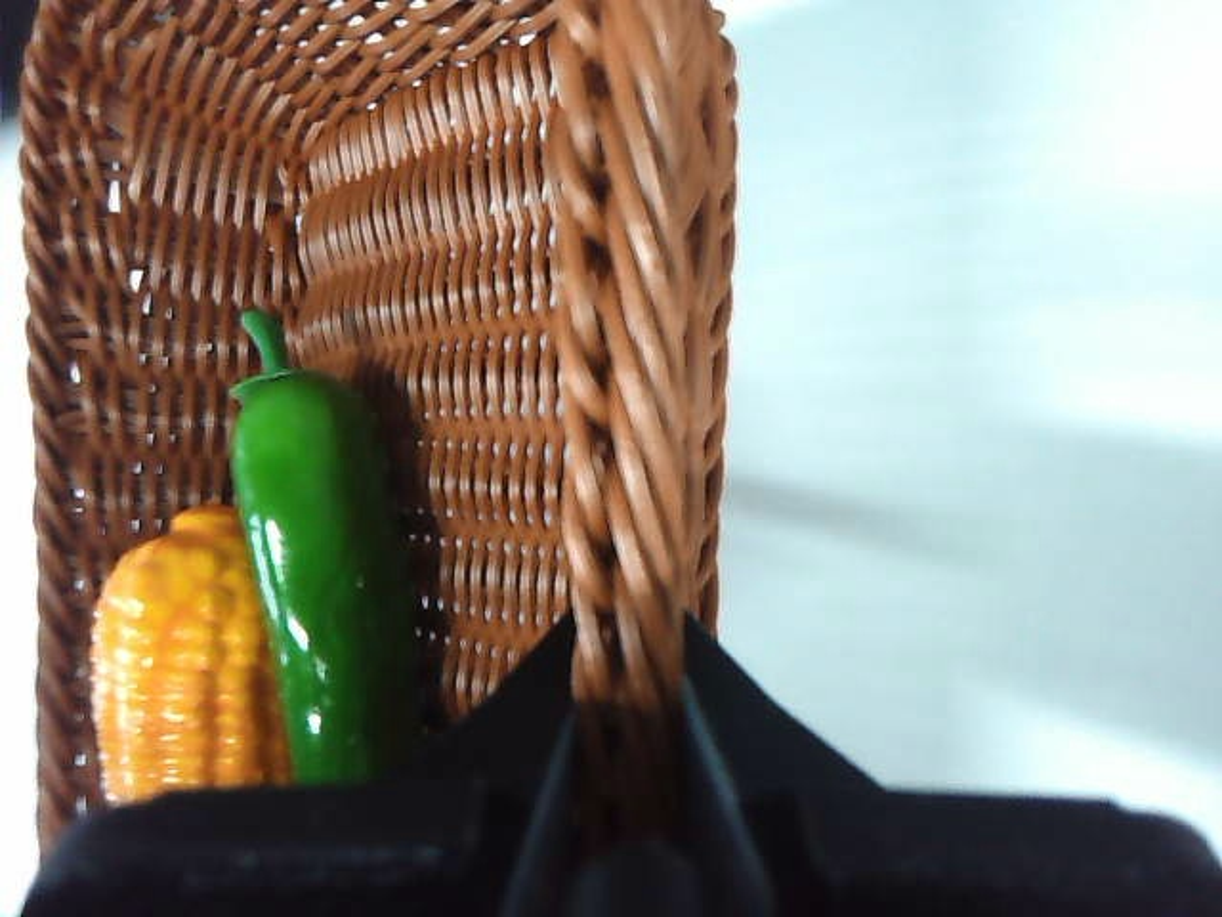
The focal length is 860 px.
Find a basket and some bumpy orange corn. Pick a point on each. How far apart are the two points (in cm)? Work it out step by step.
Basket: at (472, 195), depth ≈ 19.0 cm
Bumpy orange corn: at (188, 717), depth ≈ 17.7 cm
Gap across the image ≈ 12.4 cm
Depth gap = 19.0 − 17.7 = 1.3 cm
Total distance = √(gap across the image² + depth gap²) = √(12.4² + 1.3²) = 12.5 cm
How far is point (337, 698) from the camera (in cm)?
17.9
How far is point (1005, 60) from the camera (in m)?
0.253
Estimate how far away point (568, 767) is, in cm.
9.1
